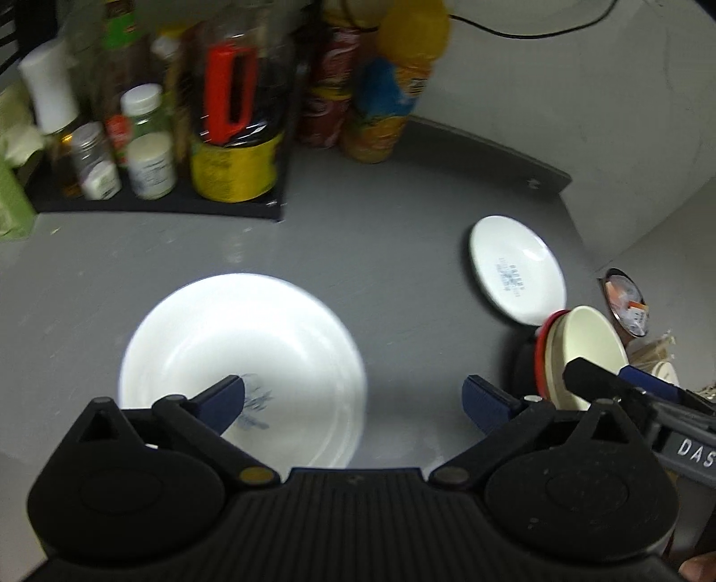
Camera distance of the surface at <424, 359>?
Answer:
0.341 meters
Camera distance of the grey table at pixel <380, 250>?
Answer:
0.387 meters
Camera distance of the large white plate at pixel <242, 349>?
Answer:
0.285 meters
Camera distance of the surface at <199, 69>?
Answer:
0.208 meters
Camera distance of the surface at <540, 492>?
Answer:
0.048 meters
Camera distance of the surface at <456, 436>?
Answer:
0.314 meters
